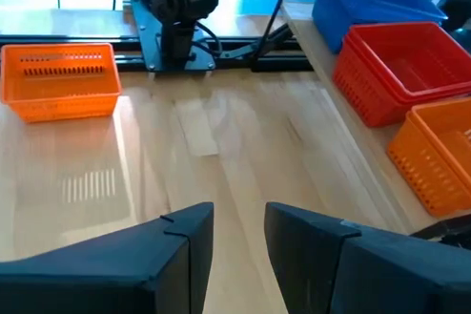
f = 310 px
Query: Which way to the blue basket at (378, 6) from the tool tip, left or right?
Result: right
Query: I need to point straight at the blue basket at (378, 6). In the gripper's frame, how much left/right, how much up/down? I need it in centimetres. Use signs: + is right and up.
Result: (21.1, 11.6)
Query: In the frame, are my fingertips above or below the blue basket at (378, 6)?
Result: below
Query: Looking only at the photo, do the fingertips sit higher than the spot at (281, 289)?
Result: yes
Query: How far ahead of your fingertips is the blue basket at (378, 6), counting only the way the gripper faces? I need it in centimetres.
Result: 36.3
